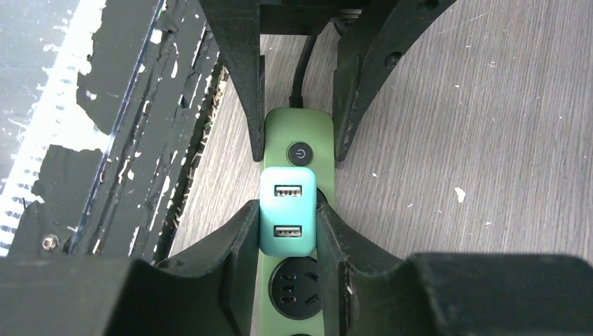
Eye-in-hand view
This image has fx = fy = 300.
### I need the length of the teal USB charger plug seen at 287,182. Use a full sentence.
From one end to the other, the teal USB charger plug seen at 287,182 is roughly 39 millimetres.

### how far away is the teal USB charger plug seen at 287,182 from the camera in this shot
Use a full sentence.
The distance between the lens and the teal USB charger plug seen at 287,182 is 135 millimetres.

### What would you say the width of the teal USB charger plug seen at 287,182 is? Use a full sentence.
The teal USB charger plug seen at 287,182 is approximately 24 millimetres in width.

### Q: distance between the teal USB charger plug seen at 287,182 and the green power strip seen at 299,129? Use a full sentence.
Going straight from the teal USB charger plug seen at 287,182 to the green power strip seen at 299,129 covers 66 millimetres.

